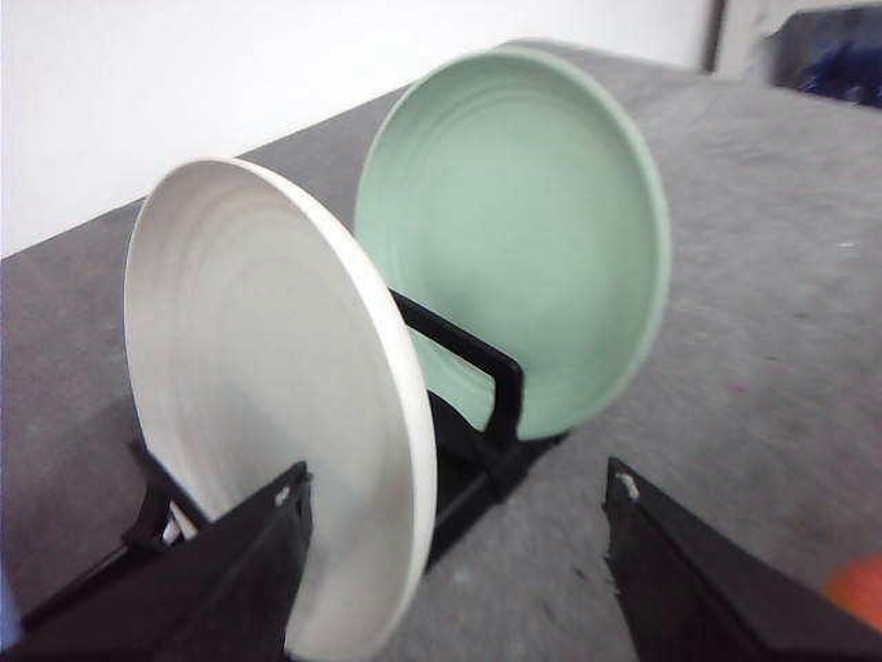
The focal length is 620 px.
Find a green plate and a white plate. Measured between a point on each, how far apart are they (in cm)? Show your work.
Green plate: at (513, 210), depth ≈ 34.6 cm
White plate: at (273, 359), depth ≈ 28.0 cm
Offset in the image plane ≈ 13.8 cm
Depth offset = 34.6 − 28.0 = 6.6 cm
Distance = √(offset in the image plane² + depth offset²) = √(13.8² + 6.6²) = 15.3 cm
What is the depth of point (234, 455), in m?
0.308
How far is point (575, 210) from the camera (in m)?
0.321
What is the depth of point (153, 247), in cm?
29.2
